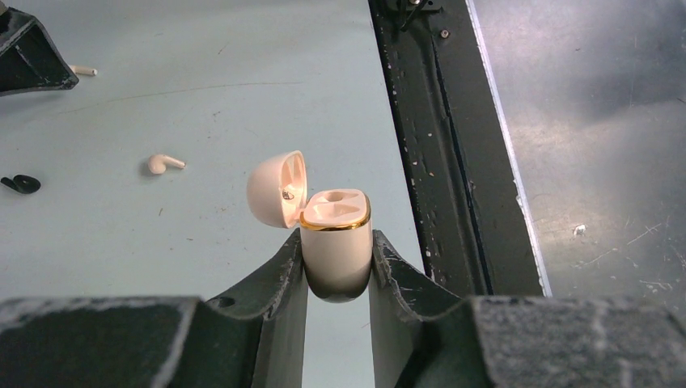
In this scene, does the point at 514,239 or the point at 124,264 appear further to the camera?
the point at 514,239

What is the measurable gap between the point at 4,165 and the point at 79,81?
99mm

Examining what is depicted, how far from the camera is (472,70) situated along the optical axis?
407 mm

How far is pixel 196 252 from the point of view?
31.9cm

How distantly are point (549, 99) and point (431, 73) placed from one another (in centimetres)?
15.2

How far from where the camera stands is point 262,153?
13.74 inches

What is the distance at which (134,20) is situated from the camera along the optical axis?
356 mm

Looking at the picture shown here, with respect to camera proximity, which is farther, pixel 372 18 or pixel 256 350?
pixel 372 18

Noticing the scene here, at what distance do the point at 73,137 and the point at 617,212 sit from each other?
581 mm

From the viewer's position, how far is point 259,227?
0.33 m

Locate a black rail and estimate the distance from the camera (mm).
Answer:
[438,145], 381 mm

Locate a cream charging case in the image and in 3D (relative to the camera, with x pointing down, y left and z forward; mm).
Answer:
(336, 243), at (14, 3, 100)

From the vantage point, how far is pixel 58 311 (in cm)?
3.3

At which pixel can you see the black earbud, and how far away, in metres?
[22,184], 0.298 metres

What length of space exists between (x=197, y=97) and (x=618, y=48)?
1.743 ft

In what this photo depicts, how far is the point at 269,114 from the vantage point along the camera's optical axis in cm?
35.9

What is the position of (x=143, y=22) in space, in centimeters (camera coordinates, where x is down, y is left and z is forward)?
(-17.9, 20.9, 35.7)

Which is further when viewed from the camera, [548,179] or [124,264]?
[548,179]

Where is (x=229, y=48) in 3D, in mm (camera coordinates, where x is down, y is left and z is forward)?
(-155, 123, 368)

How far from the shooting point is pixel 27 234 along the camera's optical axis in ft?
0.98
